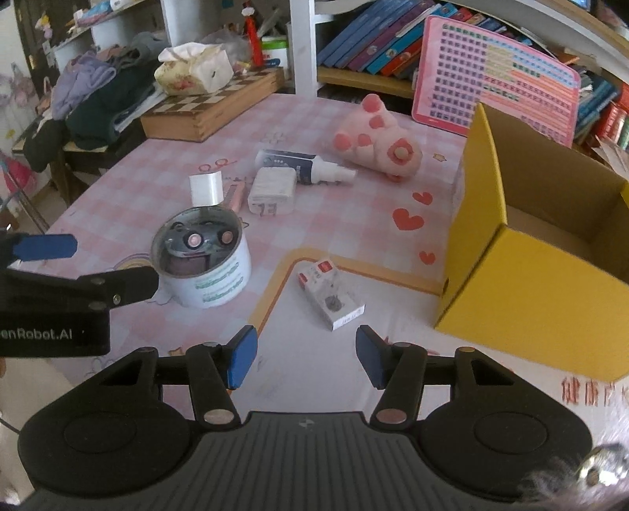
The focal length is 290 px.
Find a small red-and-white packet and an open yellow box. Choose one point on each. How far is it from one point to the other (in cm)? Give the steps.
Small red-and-white packet: pixel (330, 293), depth ≈ 22.5 cm
Open yellow box: pixel (543, 252), depth ≈ 11.8 cm
Difference in the image plane ≈ 11.1 cm
Depth difference = 22.5 − 11.8 = 10.7 cm
Total distance = √(difference in the image plane² + depth difference²) = √(11.1² + 10.7²) = 15.4 cm
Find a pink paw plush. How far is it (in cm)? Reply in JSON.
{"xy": [377, 142], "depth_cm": 29.9}
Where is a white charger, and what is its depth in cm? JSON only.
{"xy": [273, 191], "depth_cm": 28.7}
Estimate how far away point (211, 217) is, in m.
0.245
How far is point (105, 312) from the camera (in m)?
0.085
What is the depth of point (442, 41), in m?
0.355
